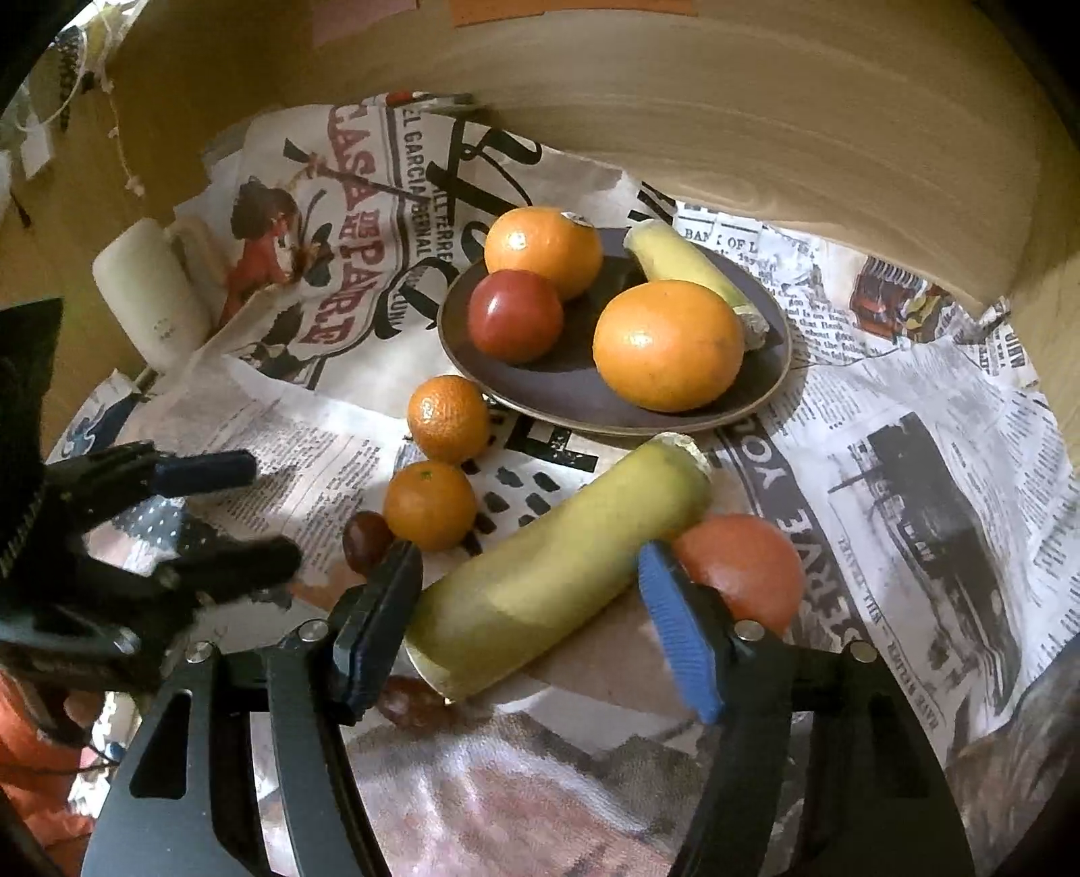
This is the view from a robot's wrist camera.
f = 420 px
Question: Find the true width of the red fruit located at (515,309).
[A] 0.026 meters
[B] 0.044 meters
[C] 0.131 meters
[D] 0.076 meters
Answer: [B] 0.044 meters

